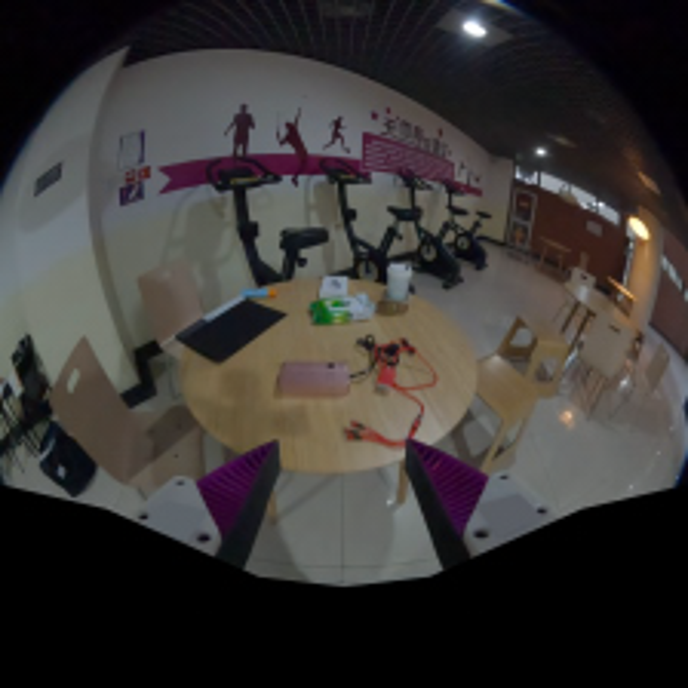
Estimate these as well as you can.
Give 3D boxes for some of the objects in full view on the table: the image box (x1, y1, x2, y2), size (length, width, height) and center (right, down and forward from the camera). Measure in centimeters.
- pink rectangular box: [276, 362, 350, 396], [15.9, 6.6, 3.4], [-7.2, 8.8, 61.8] cm

